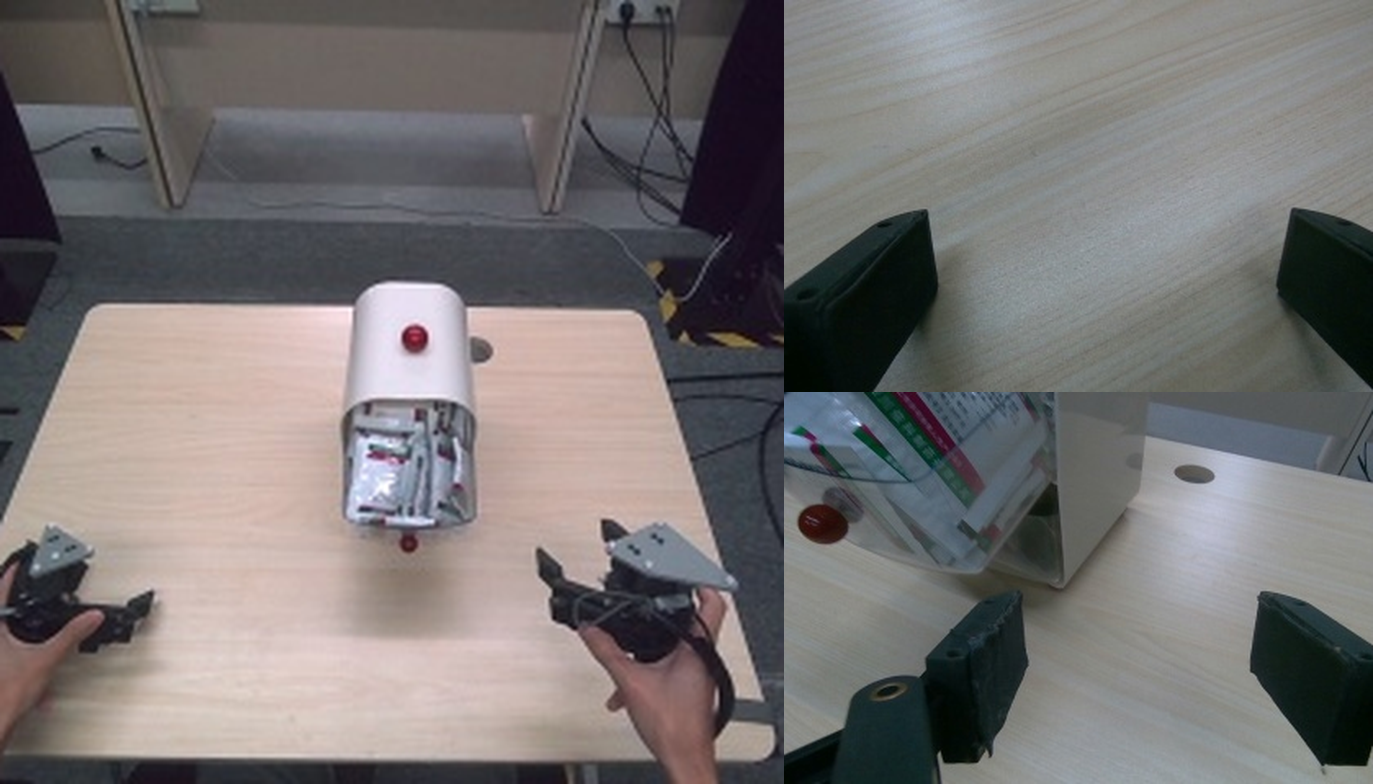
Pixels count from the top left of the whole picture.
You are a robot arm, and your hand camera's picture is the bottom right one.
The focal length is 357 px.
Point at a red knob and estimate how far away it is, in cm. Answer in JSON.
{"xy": [824, 525], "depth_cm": 14.9}
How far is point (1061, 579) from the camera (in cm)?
26.0
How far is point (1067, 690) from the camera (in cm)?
22.6
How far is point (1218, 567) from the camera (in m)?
0.314
